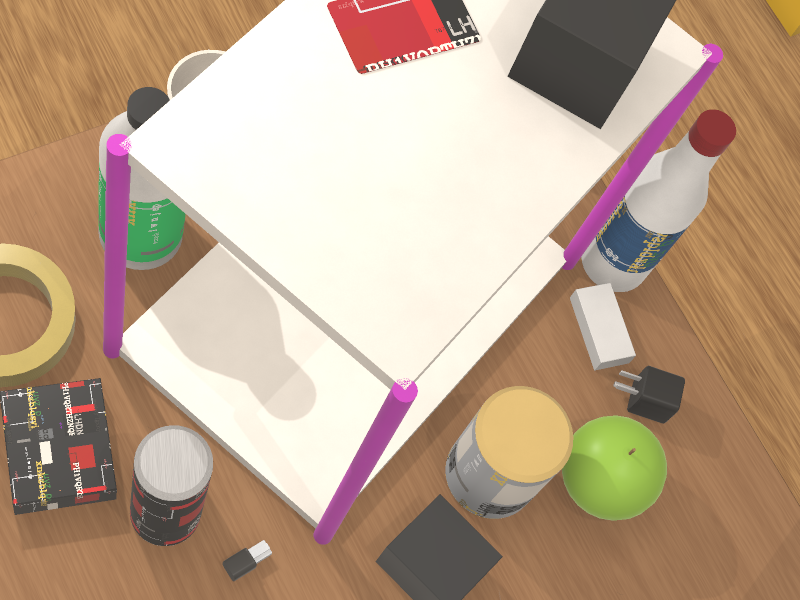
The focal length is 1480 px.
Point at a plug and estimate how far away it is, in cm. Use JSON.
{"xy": [653, 393], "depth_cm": 119.0}
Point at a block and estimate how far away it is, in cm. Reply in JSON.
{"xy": [602, 326], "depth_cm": 122.7}
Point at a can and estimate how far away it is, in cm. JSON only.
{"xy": [169, 484], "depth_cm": 98.8}
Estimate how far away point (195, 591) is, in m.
1.097
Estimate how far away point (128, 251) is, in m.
1.160
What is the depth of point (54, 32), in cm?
205.9
